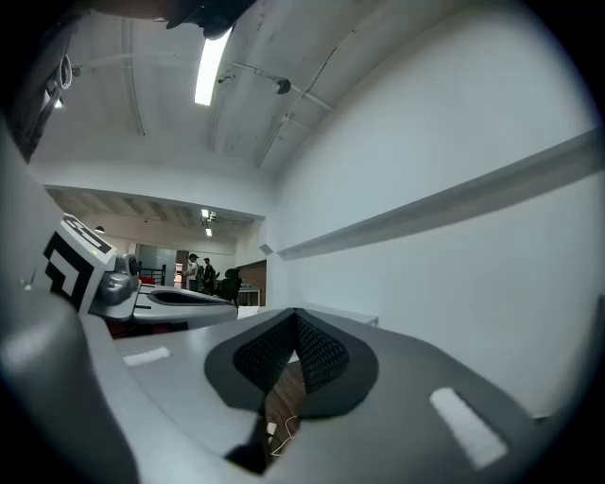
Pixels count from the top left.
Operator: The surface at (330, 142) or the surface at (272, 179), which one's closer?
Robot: the surface at (330, 142)
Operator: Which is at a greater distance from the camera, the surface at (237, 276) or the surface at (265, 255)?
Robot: the surface at (265, 255)
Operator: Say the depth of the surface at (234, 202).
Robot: 7.4 feet
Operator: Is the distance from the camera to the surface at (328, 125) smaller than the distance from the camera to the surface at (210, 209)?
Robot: yes
